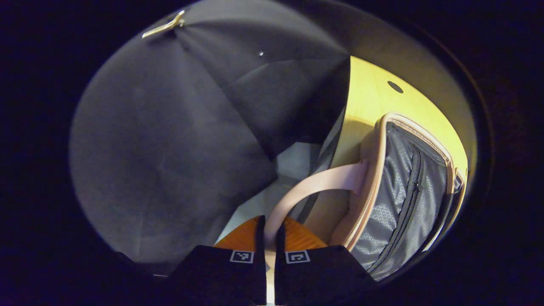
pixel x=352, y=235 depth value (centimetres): 9
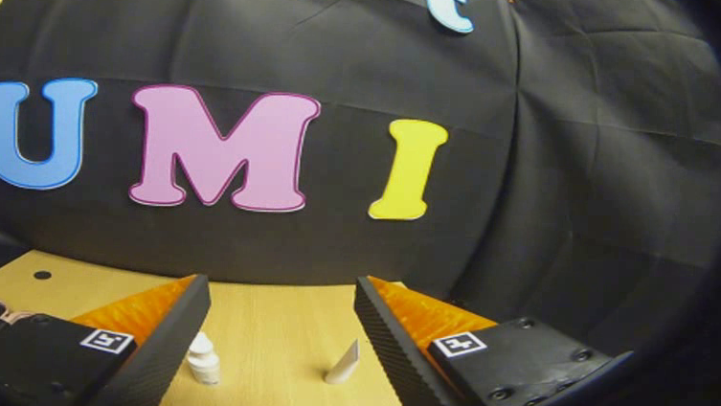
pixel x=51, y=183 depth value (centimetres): 36
